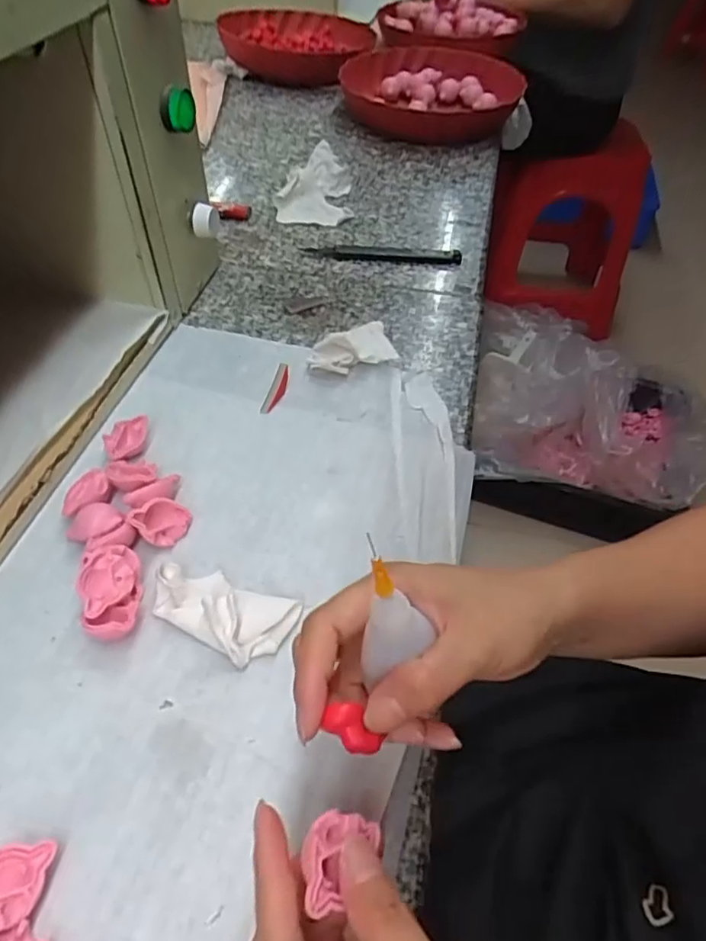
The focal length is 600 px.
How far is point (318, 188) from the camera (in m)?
0.649
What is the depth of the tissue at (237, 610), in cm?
32.0
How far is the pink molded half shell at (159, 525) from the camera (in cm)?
35.7
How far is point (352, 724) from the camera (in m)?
0.209
